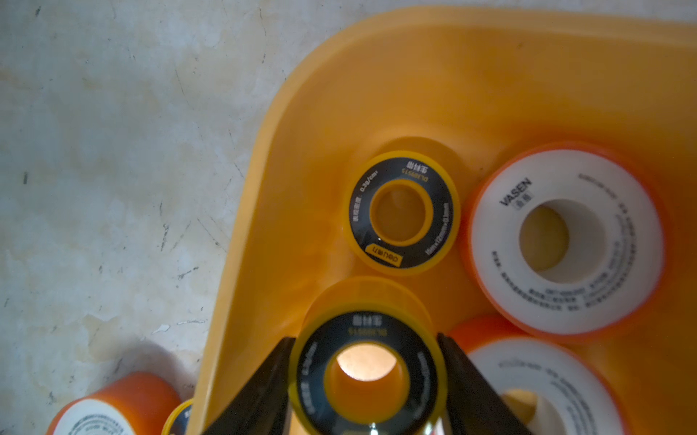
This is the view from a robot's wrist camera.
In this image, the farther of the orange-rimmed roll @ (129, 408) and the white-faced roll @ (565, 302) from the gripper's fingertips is the orange-rimmed roll.
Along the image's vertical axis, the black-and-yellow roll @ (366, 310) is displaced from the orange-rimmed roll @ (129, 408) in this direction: up.
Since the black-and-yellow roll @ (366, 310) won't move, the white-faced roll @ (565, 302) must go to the left in the image to meet it.
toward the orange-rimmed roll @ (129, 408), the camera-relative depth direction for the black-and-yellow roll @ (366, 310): farther
